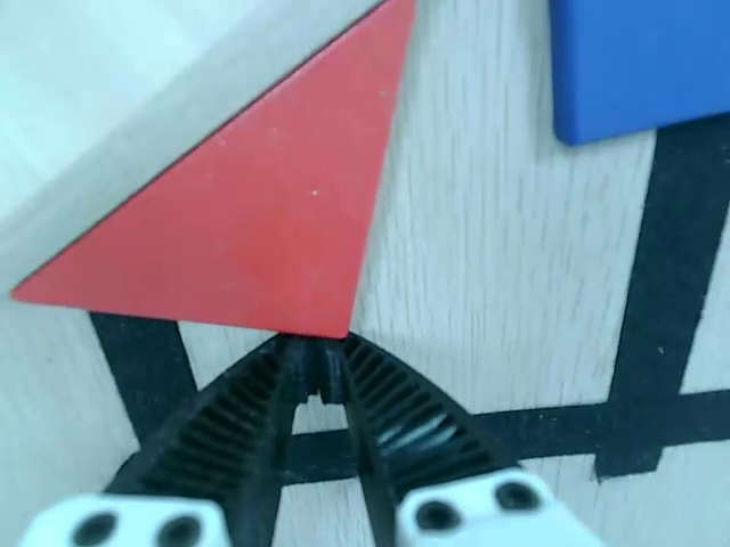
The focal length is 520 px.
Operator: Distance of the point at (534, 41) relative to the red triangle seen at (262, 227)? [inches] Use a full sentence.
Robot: A string stretched from the red triangle seen at (262, 227) to the point at (534, 41) would measure 2.4 inches.
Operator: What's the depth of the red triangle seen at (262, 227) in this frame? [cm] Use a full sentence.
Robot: The range from the camera to the red triangle seen at (262, 227) is 10.6 centimetres.
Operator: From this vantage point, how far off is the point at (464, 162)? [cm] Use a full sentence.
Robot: In this image, the depth of the point at (464, 162) is roughly 10.2 centimetres.
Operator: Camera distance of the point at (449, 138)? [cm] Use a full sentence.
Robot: The depth of the point at (449, 138) is 10.0 centimetres.
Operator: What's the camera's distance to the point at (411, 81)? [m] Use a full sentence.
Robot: The camera sees the point at (411, 81) at a depth of 0.096 metres.
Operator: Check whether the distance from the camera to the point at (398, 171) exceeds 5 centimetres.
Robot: yes
